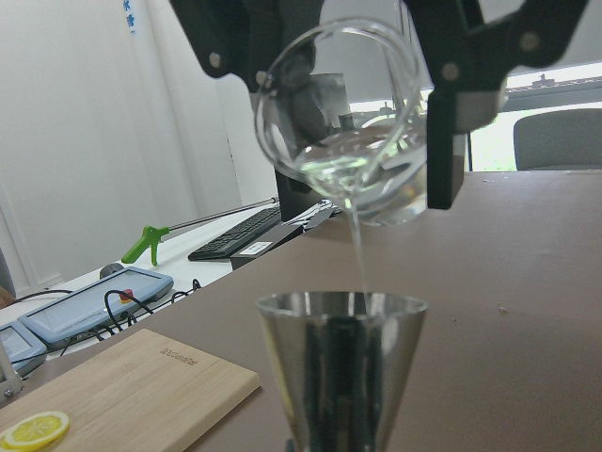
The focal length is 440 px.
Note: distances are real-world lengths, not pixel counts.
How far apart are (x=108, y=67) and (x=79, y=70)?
0.578 feet

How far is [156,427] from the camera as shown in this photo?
43.0 cm

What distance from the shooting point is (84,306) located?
3.307 ft

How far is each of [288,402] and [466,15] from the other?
0.113 meters

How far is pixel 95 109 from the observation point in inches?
99.96

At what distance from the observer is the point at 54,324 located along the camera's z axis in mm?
937

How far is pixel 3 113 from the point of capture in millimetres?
2184

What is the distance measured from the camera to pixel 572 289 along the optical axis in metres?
0.571

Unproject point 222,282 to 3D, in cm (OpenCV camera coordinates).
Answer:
(-14.6, 9.9, 80.7)

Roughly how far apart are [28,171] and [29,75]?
49.7 centimetres

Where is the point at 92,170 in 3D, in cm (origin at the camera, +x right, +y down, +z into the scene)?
(-122.0, -33.6, 255.4)

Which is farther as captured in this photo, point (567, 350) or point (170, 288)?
point (170, 288)

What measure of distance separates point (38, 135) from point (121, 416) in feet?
7.645

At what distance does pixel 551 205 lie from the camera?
2.928ft

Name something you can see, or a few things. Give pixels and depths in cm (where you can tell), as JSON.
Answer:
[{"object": "clear glass pitcher", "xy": [349, 122]}, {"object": "grey metal jigger", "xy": [340, 367], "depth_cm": 10.5}]

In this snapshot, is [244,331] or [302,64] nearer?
[302,64]

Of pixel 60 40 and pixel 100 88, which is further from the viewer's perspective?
pixel 100 88

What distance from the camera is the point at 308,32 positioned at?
130mm
